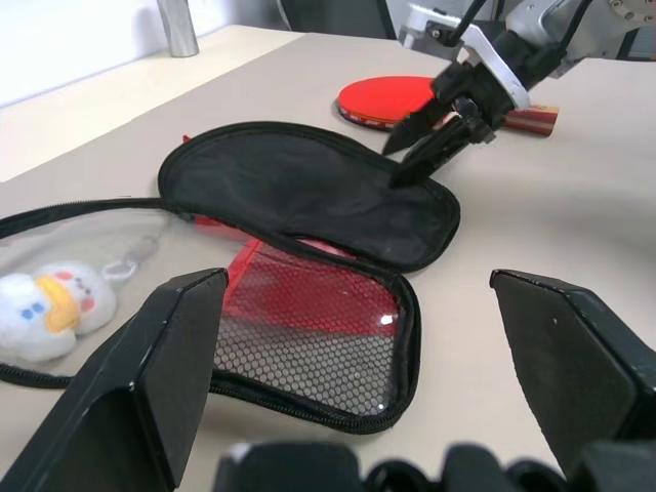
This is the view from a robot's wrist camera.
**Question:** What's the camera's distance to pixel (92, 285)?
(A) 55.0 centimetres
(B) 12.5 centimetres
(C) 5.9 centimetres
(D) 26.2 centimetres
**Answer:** D

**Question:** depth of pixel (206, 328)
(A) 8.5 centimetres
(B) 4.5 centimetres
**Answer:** A

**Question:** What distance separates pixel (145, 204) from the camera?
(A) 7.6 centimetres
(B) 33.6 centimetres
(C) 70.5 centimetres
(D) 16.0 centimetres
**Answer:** B

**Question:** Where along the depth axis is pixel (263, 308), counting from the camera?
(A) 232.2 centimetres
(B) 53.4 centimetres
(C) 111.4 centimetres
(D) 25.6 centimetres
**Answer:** D

